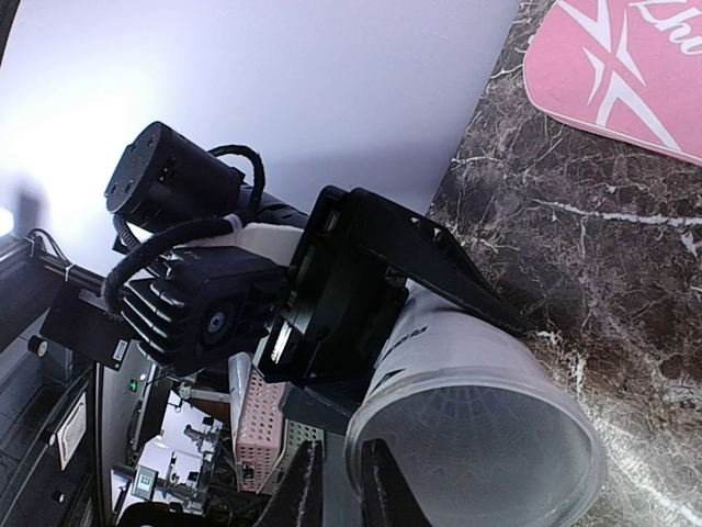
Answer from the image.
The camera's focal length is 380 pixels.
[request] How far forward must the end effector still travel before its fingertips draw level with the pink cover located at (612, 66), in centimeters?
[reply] 26.7cm
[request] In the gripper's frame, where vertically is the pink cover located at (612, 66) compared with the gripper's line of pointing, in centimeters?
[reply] up by 14.8cm
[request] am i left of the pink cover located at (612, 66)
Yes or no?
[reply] yes
